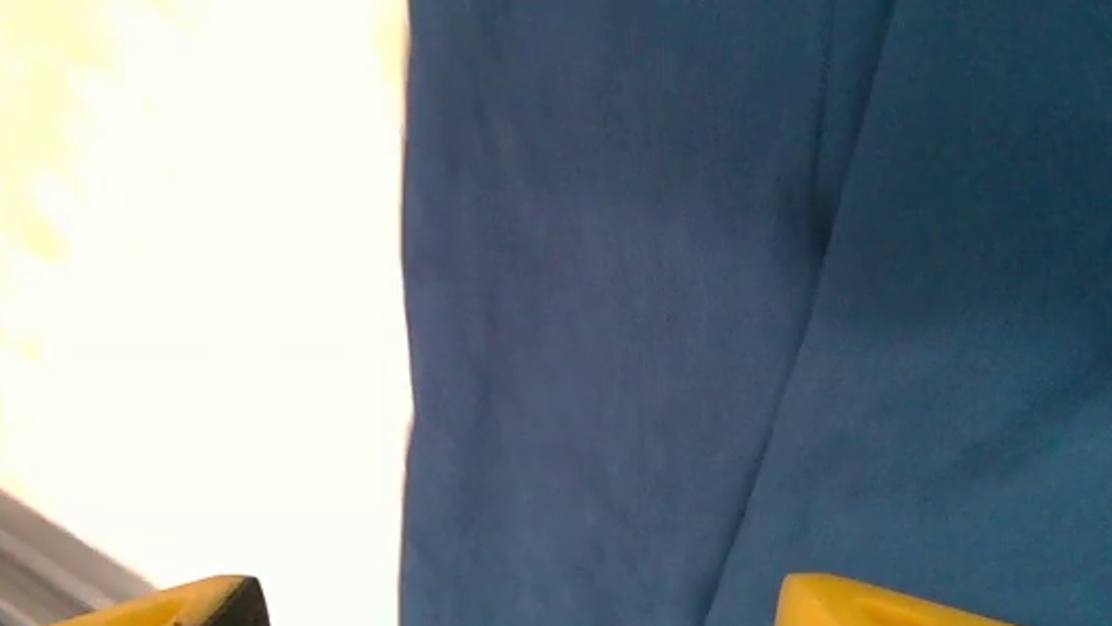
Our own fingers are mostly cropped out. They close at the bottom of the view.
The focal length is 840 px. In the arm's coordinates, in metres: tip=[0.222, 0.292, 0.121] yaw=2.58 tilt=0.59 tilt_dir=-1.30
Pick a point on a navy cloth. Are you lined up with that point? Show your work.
Navy cloth: pixel (801, 196)
Where the gripper would land: (730, 428)
Gap right in the picture ~ 0.014 m
Gap up in the picture ~ 0.053 m
Picture right, in the arm's axes = (cos(yaw), sin(yaw)) = (cos(2.58), sin(2.58)) = (-0.846, 0.533)
Picture up, in the arm's axes = (-sin(yaw), cos(yaw)) = (-0.533, -0.846)
Move = gap right * picture right + gap up * picture up = 0.014 * (-0.846, 0.533) + 0.053 * (-0.533, -0.846) = (-0.040, -0.037) m
Goal = tip + move = (0.222, 0.292) + (-0.040, -0.037) = (0.182, 0.255) m
Length of the move = sqrt((-0.040)**2 + (-0.037)**2) = 0.054 m
Lined up (within 0.02 m)? 0.054 >= 0.02, so no
